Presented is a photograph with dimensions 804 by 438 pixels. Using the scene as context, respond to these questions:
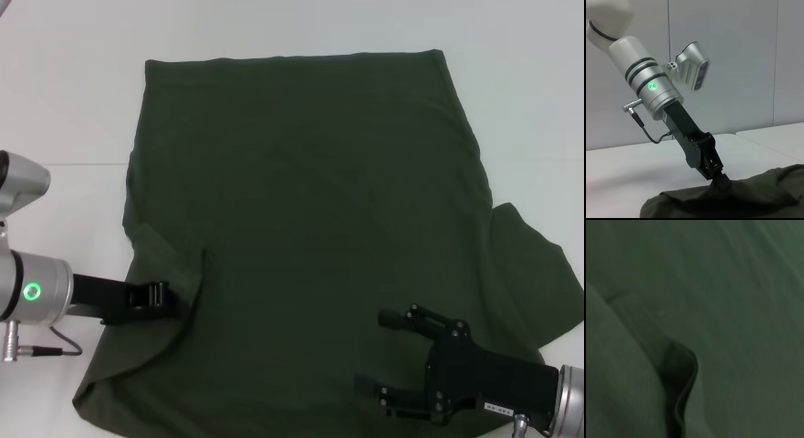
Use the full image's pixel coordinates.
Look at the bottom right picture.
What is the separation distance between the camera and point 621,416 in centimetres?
20.7

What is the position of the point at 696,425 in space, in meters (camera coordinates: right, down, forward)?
(0.001, 0.056, 0.236)

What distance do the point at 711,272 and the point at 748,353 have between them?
70 mm

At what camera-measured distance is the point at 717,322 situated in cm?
29.9

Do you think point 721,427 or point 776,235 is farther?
point 776,235

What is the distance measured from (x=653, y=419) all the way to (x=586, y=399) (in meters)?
0.04

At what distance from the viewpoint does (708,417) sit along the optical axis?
0.25m

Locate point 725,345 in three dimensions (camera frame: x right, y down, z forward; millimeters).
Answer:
(22, 12, 293)

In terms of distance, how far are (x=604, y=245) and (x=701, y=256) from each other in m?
0.09

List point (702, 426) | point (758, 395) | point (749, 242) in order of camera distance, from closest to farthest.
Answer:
1. point (702, 426)
2. point (758, 395)
3. point (749, 242)

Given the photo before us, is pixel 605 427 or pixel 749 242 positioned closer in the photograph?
pixel 605 427

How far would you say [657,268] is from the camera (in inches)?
11.11

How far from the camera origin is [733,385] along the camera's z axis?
280mm

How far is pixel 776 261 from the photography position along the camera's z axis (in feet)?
1.31

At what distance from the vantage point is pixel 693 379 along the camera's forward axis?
0.832 ft

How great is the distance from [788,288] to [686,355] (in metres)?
0.17

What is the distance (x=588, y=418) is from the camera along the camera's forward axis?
7.73 inches
